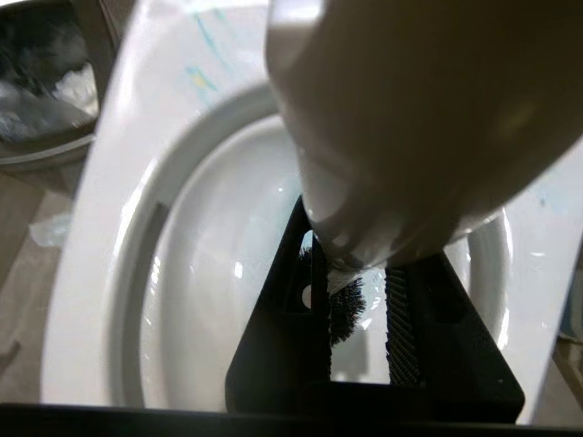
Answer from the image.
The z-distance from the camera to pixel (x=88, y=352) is 0.28 m.
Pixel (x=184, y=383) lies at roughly 0.35 m from the camera.
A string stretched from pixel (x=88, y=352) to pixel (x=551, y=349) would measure 0.33 m.
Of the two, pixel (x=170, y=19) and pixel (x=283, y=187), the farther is pixel (x=283, y=187).
